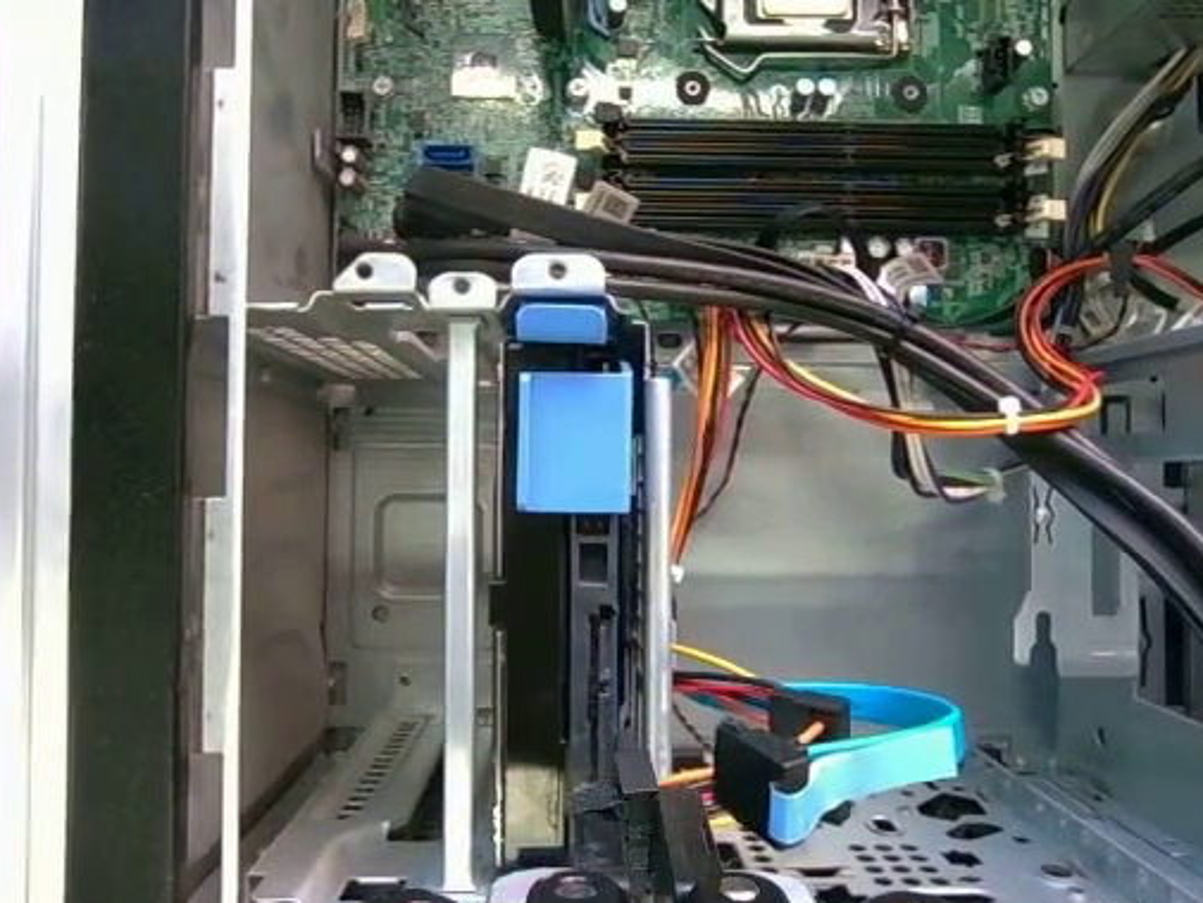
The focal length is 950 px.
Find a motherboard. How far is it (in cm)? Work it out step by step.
Pixel: (708, 51)
Opposite edges: (339, 95), (1054, 95)
Apparent size = 1054 − 339 = 715 px
Real size ≈ 24.2 cm
Depth = focal length × real size ÷ apparent size = 950 × 24.2 ÷ 715 = 32.2 cm
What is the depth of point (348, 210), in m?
0.32
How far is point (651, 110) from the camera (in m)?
0.32
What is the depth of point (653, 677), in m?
0.18
